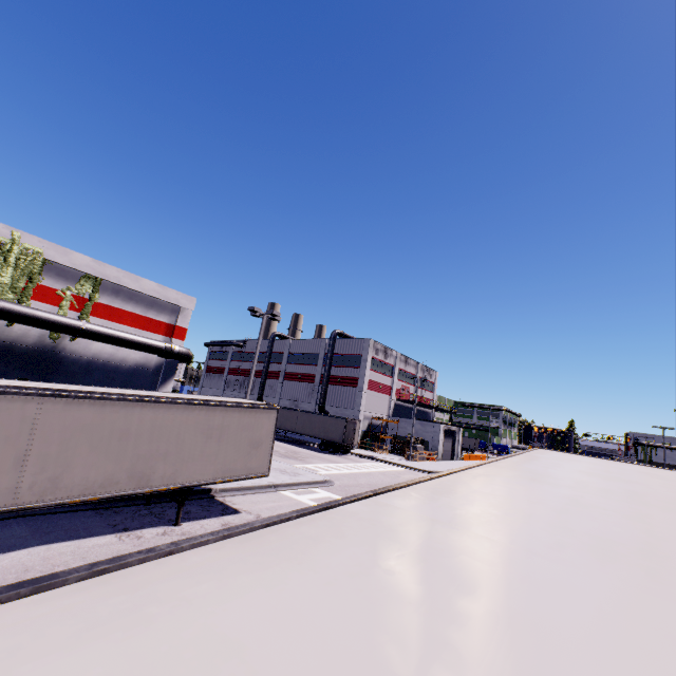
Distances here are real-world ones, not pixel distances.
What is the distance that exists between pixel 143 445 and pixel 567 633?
1116cm

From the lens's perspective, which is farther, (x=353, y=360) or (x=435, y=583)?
(x=353, y=360)

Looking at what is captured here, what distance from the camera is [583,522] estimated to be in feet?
7.99

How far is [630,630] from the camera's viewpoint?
119cm

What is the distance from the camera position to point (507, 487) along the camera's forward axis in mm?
3311

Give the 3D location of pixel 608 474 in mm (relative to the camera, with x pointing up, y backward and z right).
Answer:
(-2063, -5098, 4086)

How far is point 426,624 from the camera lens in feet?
3.54

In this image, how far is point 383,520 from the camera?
198 cm

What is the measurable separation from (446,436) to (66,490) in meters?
47.6

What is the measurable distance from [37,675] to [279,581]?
67cm

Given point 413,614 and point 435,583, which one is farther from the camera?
point 435,583

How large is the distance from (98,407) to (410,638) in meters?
10.5

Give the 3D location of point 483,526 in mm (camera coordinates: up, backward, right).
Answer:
(-1161, -2082, 895)

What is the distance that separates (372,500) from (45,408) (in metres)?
9.43

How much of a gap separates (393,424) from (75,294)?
137 feet

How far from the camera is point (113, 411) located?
9.35 m

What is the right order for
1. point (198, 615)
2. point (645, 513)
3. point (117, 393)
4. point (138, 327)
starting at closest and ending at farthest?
point (198, 615)
point (645, 513)
point (117, 393)
point (138, 327)

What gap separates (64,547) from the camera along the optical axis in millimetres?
8461

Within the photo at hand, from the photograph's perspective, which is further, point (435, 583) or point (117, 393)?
point (117, 393)

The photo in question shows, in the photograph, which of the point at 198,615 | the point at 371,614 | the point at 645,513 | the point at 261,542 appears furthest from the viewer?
the point at 645,513

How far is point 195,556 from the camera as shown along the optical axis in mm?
1327

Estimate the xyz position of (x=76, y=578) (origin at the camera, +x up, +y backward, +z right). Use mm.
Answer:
(-766, -1077, -833)

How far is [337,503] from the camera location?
2113mm
